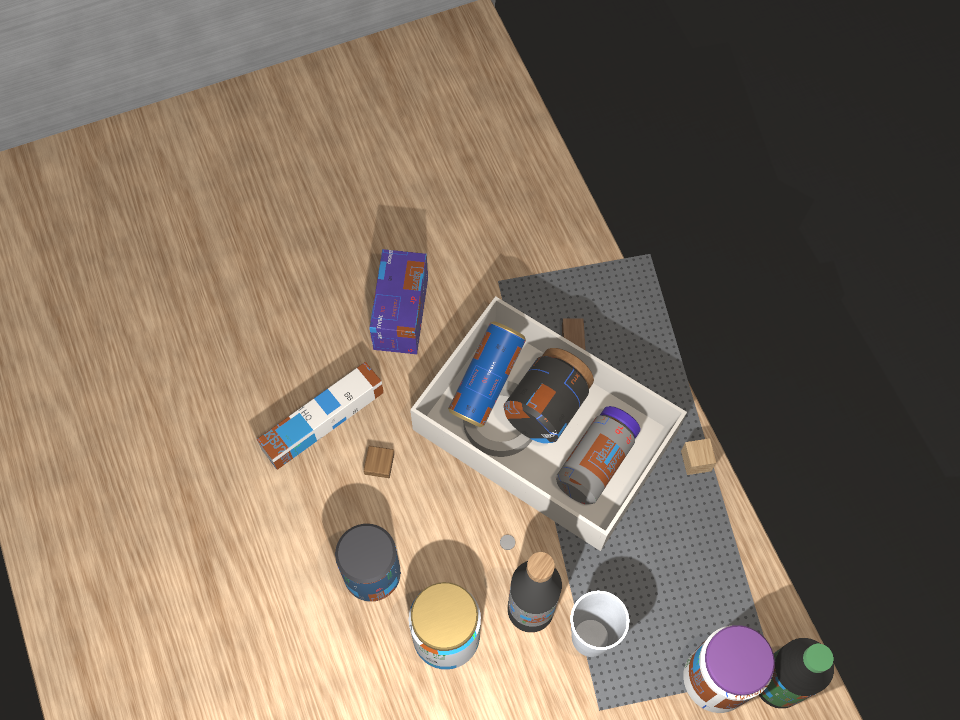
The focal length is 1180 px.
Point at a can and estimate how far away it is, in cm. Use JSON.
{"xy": [368, 562], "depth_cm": 141.5}
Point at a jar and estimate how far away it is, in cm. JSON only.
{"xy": [445, 625], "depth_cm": 136.5}
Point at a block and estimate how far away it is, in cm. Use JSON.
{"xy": [698, 456], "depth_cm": 155.1}
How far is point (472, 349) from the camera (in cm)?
162.7
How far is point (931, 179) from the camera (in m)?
2.48
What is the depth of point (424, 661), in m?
1.47
